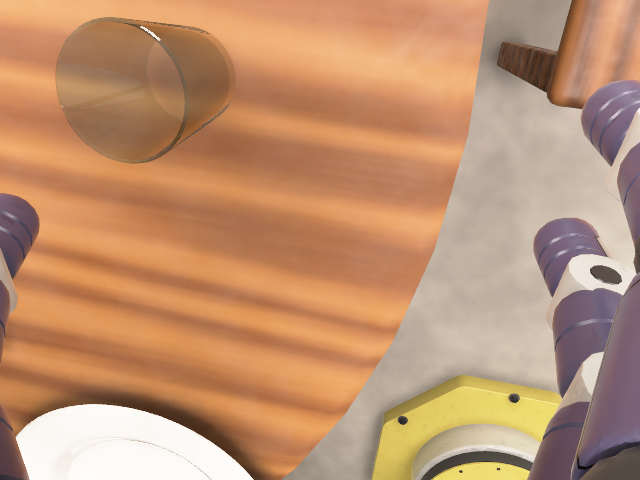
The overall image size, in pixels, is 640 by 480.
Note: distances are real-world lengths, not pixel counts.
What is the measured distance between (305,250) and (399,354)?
0.97m

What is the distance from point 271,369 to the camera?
1.356 ft

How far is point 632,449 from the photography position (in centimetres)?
6.4

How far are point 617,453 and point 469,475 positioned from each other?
1.26 m

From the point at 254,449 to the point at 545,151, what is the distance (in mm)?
846

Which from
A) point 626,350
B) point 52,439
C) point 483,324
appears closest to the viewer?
point 626,350

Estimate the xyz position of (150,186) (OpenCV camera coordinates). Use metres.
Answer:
(-0.122, -0.038, 0.367)

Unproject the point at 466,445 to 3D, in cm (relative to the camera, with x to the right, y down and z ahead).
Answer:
(34.6, 48.5, 120.3)

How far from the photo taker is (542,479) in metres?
0.12

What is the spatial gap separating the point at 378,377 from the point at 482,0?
3.709ft

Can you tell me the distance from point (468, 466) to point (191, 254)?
1029 millimetres

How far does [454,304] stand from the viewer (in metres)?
1.19

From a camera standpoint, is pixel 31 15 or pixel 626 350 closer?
pixel 626 350

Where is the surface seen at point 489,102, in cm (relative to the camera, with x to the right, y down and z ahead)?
(33.3, -27.1, 100.3)

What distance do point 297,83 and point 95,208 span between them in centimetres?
18.2

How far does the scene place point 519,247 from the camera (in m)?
1.11

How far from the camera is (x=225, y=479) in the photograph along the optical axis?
0.45m

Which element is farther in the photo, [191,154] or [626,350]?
[191,154]

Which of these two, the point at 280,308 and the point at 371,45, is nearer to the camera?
the point at 371,45

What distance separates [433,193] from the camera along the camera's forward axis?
334mm

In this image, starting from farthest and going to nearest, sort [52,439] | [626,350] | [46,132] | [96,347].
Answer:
[52,439]
[96,347]
[46,132]
[626,350]

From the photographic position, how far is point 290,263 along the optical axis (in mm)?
372

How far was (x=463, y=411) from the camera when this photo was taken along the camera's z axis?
1247mm
